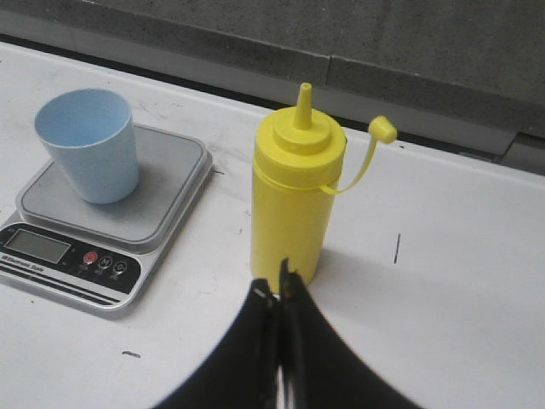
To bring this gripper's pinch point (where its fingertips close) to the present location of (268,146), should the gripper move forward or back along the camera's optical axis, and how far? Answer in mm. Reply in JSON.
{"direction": "forward", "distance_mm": 144}

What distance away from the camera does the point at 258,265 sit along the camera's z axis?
342 mm

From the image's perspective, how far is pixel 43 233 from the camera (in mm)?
379

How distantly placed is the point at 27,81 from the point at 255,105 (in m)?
0.31

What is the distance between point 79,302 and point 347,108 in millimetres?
368

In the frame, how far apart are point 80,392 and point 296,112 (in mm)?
259

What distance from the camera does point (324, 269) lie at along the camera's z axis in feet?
1.30

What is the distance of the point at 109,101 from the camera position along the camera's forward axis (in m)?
0.36

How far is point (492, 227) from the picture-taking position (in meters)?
0.44

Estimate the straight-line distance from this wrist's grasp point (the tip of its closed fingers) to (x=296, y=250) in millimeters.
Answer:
203

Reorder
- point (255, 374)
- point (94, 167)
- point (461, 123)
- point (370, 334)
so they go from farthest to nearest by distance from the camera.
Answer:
point (461, 123)
point (370, 334)
point (94, 167)
point (255, 374)

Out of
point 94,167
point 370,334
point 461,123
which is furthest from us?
point 461,123

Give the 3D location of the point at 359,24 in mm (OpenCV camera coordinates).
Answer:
(112, -212, 525)

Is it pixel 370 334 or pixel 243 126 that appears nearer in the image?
pixel 370 334

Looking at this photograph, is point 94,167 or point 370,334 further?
point 370,334

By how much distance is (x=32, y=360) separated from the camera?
326 millimetres

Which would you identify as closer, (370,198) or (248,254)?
(248,254)

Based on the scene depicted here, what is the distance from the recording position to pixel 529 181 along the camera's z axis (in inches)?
19.34

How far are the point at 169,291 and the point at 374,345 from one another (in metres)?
0.18

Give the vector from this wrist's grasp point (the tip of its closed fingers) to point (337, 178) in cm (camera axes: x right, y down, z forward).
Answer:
(4.1, -4.2, 15.3)

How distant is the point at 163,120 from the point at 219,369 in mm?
488

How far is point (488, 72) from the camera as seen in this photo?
466 mm

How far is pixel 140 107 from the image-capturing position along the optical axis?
54.2 centimetres

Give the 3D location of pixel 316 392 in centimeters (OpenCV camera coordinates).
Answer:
(0.7, 3.0, 6.4)

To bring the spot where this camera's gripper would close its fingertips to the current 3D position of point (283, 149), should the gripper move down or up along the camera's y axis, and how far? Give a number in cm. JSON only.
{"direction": "up", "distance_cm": 6.0}

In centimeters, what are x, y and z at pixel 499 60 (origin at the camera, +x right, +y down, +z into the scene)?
(26.3, -15.3, 48.5)

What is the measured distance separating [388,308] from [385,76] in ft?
0.82
